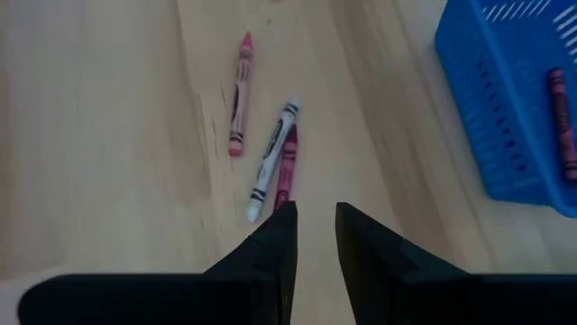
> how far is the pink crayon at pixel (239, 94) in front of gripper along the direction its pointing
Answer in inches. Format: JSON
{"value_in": 4.1}
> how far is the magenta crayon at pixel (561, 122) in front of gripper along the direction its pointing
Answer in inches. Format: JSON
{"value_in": 3.8}
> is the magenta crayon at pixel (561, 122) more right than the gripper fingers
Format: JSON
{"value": true}
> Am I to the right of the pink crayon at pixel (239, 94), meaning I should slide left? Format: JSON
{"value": true}
